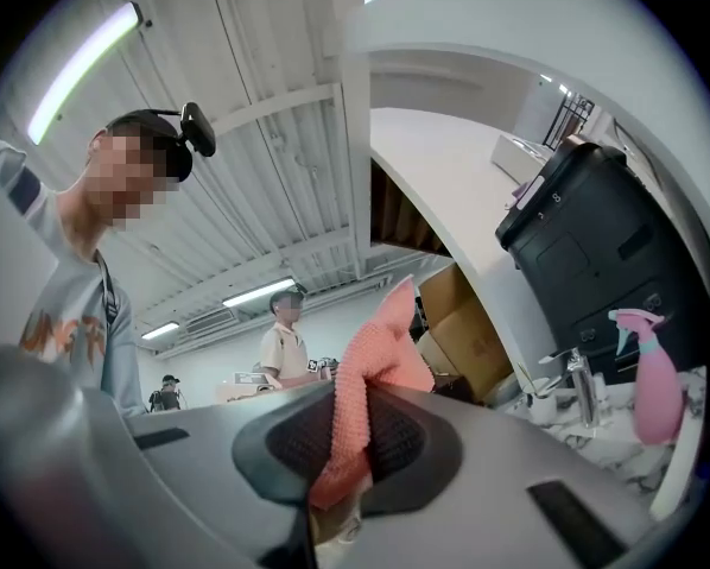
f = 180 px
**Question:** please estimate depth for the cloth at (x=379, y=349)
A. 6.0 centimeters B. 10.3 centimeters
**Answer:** B.

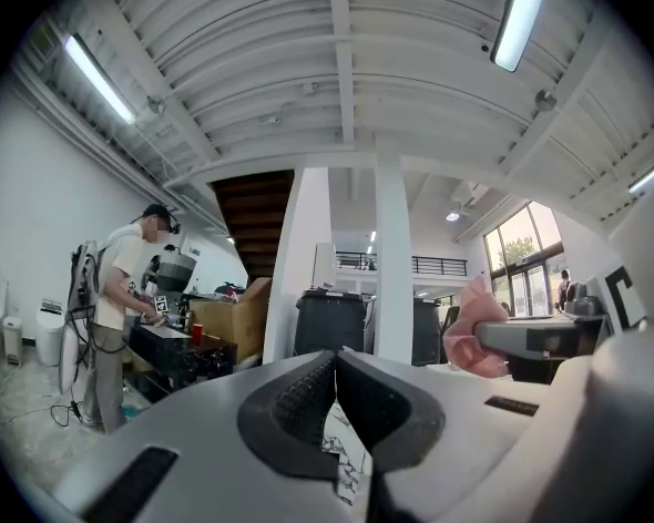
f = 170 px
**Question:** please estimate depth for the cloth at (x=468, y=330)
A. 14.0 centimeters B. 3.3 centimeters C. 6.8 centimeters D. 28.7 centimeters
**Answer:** A.

